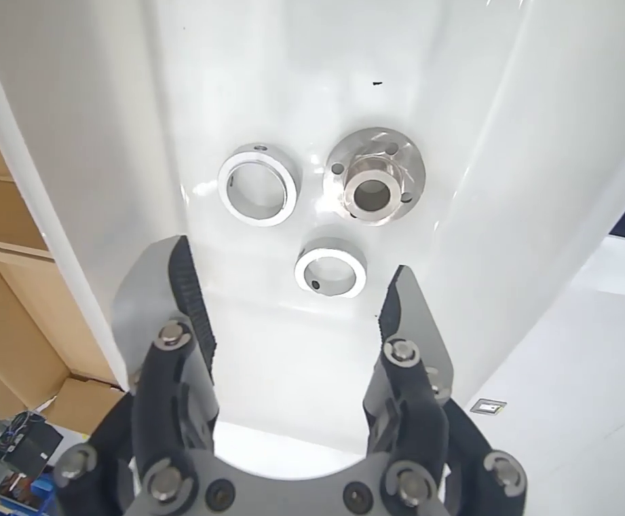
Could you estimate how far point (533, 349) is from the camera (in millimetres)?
1509

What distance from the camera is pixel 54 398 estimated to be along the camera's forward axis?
1.358 ft

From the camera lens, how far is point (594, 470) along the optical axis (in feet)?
7.172

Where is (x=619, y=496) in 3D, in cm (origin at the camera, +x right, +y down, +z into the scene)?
(236.6, 181.9, 231.6)

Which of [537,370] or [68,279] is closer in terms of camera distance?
[68,279]

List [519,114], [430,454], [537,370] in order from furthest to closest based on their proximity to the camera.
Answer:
1. [537,370]
2. [519,114]
3. [430,454]

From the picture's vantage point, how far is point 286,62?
6.39 inches

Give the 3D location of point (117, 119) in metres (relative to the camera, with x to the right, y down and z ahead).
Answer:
(-0.118, -0.084, 0.187)

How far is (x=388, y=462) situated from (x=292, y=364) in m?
0.268

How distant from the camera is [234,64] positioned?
6.53 inches

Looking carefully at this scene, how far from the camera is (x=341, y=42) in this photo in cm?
15.5

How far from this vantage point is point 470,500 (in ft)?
0.219

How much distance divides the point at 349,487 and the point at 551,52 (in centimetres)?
18.8

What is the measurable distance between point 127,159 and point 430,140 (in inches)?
7.28

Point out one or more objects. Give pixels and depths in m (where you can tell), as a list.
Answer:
- wide ring [257,185]
- smaller ring [329,266]
- flanged hub [372,176]: 0.167 m

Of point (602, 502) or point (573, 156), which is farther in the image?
point (602, 502)

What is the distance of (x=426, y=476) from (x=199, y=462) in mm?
44

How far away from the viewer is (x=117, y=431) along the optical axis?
71mm
